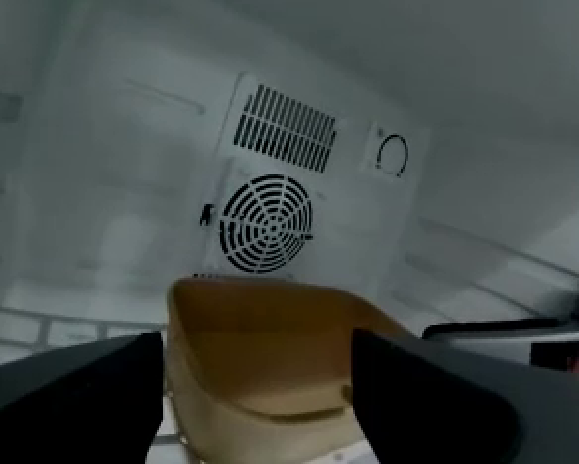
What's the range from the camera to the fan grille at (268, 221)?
The range from the camera to the fan grille at (268, 221) is 22.3 centimetres.
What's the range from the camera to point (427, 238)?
The range from the camera to point (427, 238) is 30.6 centimetres.
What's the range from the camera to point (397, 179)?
The range from the camera to point (397, 179) is 30.3 centimetres.
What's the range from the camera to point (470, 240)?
The range from the camera to point (470, 240) is 26.9 centimetres.
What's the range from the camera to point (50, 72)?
The range from the camera to point (50, 72) is 12.2 centimetres.
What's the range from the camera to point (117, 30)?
The range from the camera to point (117, 30) is 13.6 centimetres.
